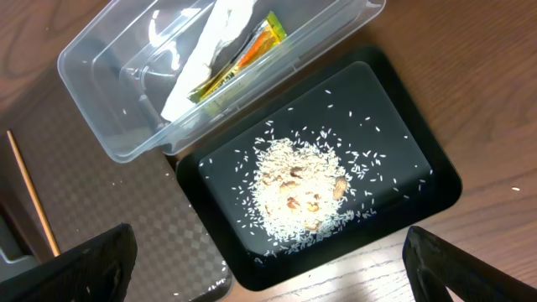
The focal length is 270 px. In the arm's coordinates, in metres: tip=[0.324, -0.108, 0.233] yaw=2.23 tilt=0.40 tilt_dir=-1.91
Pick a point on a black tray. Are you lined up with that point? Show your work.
Black tray: pixel (358, 86)
Going straight down, the gripper lands at: (311, 159)
Gap right in the picture ≈ 0.052 m
Gap up in the picture ≈ 0.085 m
Picture right, in the arm's axes = (cos(yaw), sin(yaw)) = (cos(2.23), sin(2.23)) = (-0.612, 0.790)
Picture up, in the arm's axes = (-sin(yaw), cos(yaw)) = (-0.790, -0.612)
Move = gap right * picture right + gap up * picture up = 0.052 * (-0.612, 0.790) + 0.085 * (-0.790, -0.612) = (-0.099, -0.011) m
New position = tip + move = (0.324, -0.108) + (-0.099, -0.011) = (0.225, -0.119) m
Length of the move = sqrt((-0.099)^2 + (-0.011)^2) = 0.100 m
Lined up (within 0.02 m)? 0.100 >= 0.02, so no
